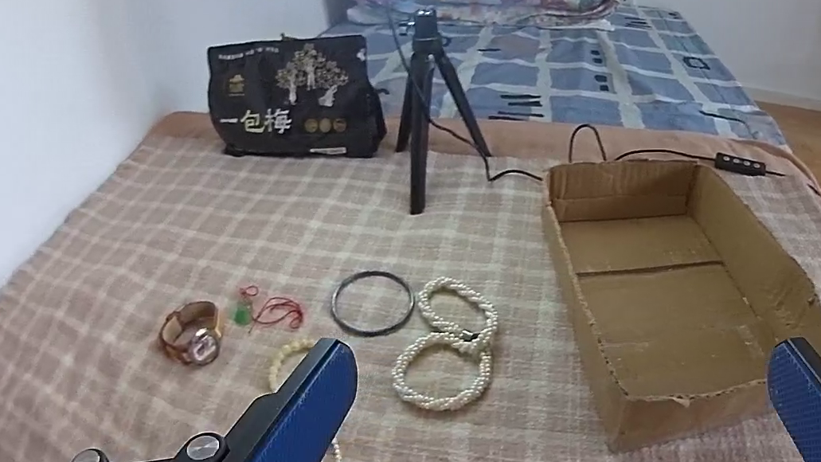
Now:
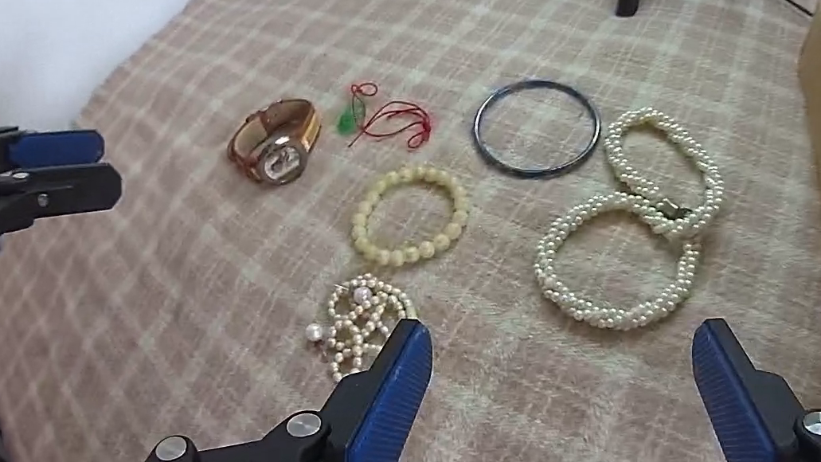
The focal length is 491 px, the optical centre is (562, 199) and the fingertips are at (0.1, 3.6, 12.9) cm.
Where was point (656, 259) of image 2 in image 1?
[465, 366]
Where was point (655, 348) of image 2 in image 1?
[478, 415]
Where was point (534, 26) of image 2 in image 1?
[355, 232]
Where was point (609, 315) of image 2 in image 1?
[445, 401]
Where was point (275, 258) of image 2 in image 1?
[217, 413]
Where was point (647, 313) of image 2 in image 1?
[467, 396]
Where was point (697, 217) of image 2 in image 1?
[484, 336]
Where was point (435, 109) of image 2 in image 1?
[302, 300]
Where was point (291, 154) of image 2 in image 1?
[210, 341]
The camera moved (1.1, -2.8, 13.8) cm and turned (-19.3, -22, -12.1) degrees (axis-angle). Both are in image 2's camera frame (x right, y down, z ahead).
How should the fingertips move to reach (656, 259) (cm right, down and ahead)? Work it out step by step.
Match in image 1: (465, 366)
Lens distortion: too large to triangulate
Depth ≈ 21.8 cm
Right of the camera = (x - centre x) * depth / focal length = (656 - 562) * 21.8 / 491 = 4.2 cm
Down from the camera = (y - centre y) * depth / focal length = (259 - 199) * 21.8 / 491 = 2.7 cm
From the fingertips = (right, down, depth) - fingertips = (4.2, 2.7, 21.8) - (0.1, 3.6, 12.9) = (4.1, -0.9, 8.9) cm
Between the fingers? no
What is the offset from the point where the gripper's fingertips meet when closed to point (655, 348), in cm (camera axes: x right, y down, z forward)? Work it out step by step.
Match in image 1: (478, 415)
Lens distortion: too large to triangulate
Depth ≈ 19.1 cm
Right of the camera ≈ 3.8 cm
Down from the camera ≈ 6.1 cm
From the fingertips = (right, down, depth) - fingertips = (3.8, 6.1, 19.1) - (0.1, 3.6, 12.9) = (3.7, 2.5, 6.2) cm
Between the fingers? no
